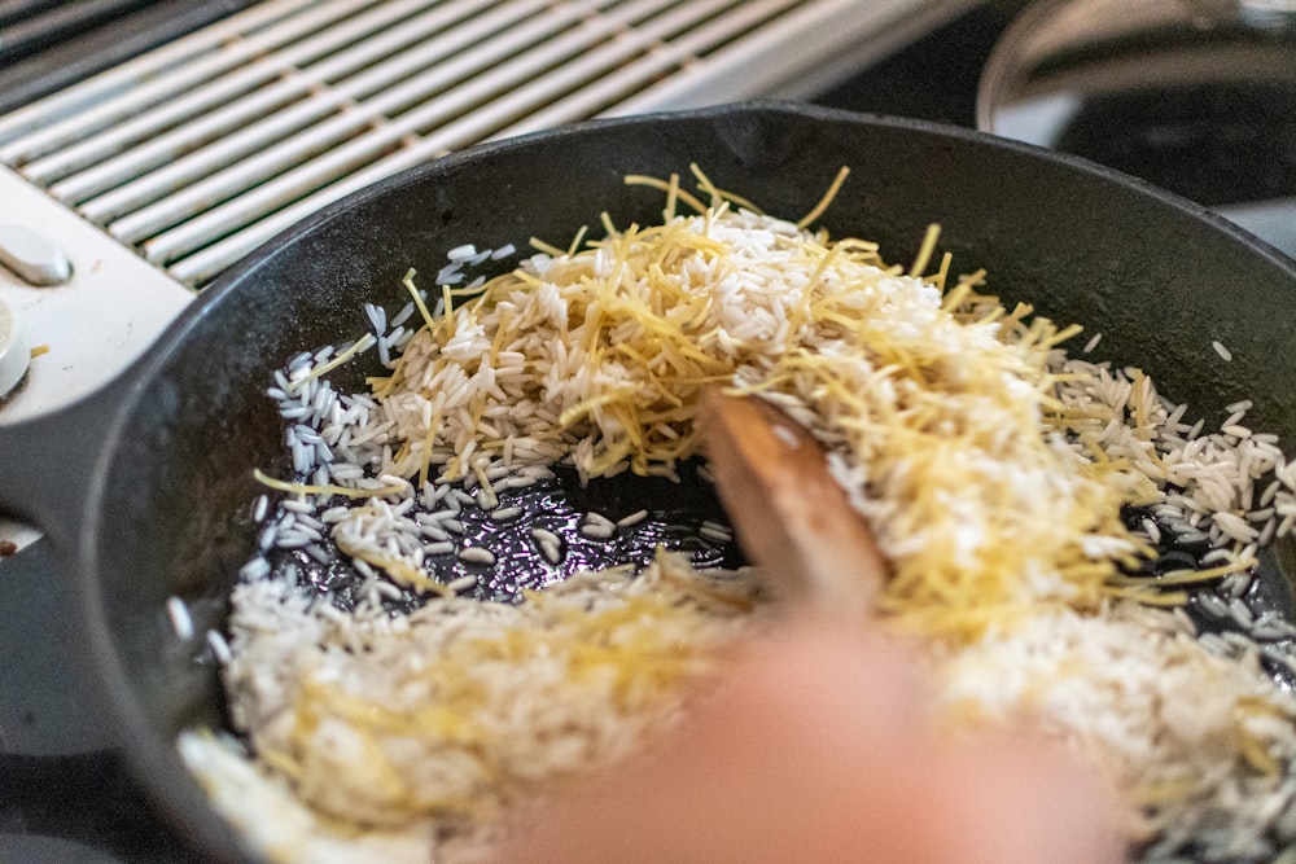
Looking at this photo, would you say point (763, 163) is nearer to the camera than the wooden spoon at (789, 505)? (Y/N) N
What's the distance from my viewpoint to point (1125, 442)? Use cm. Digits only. 33
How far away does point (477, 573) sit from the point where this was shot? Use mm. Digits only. 316
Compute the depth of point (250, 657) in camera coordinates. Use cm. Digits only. 29
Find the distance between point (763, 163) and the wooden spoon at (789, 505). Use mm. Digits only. 120
